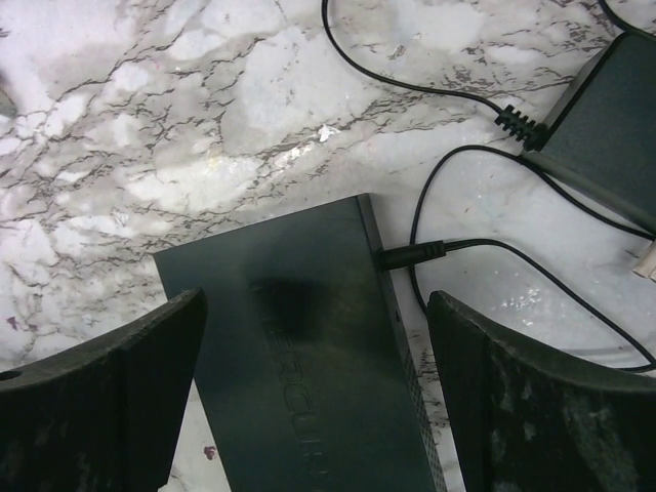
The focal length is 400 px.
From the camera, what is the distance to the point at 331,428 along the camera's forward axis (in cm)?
17.5

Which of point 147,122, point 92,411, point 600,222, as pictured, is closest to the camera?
point 92,411

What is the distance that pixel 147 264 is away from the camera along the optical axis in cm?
21.7

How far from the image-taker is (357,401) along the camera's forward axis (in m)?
0.17

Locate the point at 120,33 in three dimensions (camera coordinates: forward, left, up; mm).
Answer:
(197, 104, 107)

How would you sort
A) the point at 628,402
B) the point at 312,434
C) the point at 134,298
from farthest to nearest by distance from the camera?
the point at 134,298
the point at 312,434
the point at 628,402

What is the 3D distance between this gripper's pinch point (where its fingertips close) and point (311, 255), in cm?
2.2

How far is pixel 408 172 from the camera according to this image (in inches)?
6.74

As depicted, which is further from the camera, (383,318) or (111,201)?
(111,201)

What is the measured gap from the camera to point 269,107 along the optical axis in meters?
0.18

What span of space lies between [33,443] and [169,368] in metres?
0.05

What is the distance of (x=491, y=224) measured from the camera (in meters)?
0.17

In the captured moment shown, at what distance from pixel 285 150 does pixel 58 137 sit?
0.13 metres

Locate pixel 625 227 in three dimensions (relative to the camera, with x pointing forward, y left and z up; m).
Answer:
(0.151, -0.112, 0.008)

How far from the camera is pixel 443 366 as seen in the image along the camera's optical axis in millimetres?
130

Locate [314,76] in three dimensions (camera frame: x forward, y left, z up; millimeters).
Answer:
(175, 7, 75)

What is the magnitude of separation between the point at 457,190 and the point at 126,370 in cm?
13.5

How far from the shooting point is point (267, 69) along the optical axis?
0.18 meters

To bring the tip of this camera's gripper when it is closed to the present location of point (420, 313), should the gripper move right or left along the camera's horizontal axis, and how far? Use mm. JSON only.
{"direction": "right", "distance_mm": 46}

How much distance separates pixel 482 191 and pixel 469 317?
0.07 m

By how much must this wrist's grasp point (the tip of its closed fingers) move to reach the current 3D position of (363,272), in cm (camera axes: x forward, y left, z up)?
(0.9, -1.8, 1.0)

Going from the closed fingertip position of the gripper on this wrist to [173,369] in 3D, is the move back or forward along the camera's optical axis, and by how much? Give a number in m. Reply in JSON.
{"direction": "back", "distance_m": 0.030}

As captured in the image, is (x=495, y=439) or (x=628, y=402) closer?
(x=628, y=402)

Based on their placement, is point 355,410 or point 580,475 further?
point 355,410

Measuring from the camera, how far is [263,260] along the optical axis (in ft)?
0.55

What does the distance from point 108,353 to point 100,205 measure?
0.516 feet

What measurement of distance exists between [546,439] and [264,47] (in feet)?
0.58
